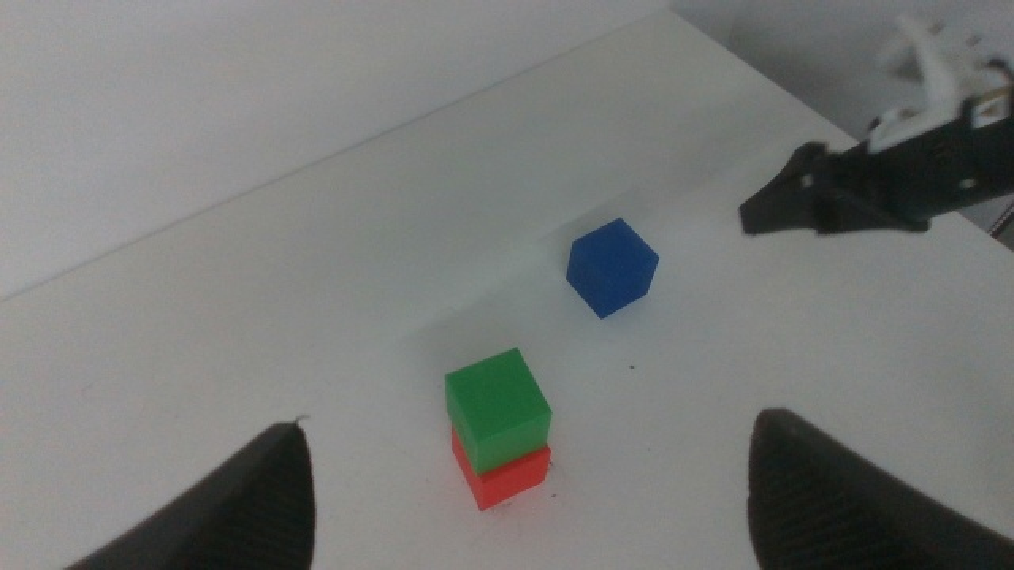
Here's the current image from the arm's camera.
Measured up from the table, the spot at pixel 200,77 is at 12.7 centimeters.
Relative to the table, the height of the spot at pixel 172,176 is 4.9 centimeters.
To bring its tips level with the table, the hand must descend 37.7 centimeters.
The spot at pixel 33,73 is 17.7 centimeters above the table.
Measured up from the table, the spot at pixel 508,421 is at 10.9 centimeters.
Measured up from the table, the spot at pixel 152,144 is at 8.6 centimeters.
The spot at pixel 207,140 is 6.9 centimeters above the table.
